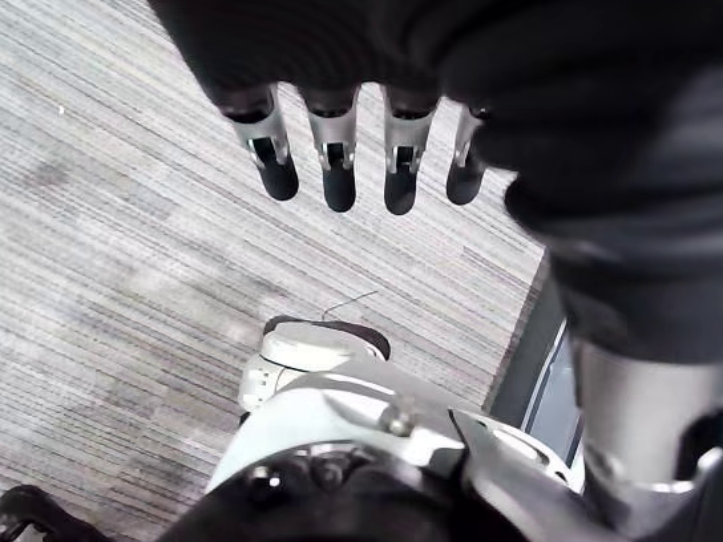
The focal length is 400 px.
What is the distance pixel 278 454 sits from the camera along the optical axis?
0.487 feet

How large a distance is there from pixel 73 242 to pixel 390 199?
510 mm

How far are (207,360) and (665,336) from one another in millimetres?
564

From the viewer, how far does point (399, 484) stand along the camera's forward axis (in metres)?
0.125

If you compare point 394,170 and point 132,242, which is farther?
point 132,242

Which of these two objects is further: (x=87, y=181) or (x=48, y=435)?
(x=87, y=181)

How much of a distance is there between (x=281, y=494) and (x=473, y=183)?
135 millimetres

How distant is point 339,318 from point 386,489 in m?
0.483

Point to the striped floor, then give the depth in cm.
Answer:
(106, 234), 54.8 cm

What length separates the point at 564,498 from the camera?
0.100 metres

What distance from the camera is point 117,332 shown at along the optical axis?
53.2 centimetres

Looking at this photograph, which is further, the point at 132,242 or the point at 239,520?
the point at 132,242

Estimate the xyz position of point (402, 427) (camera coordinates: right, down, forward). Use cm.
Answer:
(1.7, 6.4, 16.1)

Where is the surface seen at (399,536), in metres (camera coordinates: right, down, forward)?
(0.010, 0.071, 0.103)

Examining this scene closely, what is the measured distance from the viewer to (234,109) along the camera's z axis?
0.409 ft

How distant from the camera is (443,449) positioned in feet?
0.454

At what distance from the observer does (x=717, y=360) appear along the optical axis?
61 mm

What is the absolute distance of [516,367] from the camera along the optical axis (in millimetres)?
617
